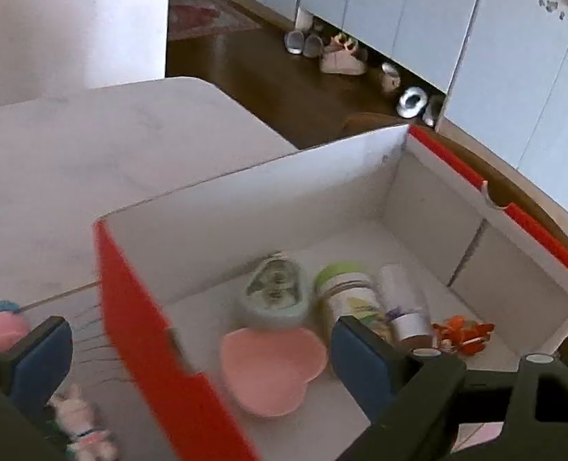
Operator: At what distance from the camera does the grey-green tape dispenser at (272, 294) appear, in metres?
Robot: 0.356 meters
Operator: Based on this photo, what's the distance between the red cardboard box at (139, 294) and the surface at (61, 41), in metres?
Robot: 1.085 meters
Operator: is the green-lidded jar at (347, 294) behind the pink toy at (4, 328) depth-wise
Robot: yes
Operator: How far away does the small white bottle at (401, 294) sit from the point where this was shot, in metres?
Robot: 0.368 meters
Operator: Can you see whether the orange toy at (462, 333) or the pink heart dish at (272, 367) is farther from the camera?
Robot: the orange toy
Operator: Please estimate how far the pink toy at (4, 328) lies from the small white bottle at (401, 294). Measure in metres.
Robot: 0.272 meters
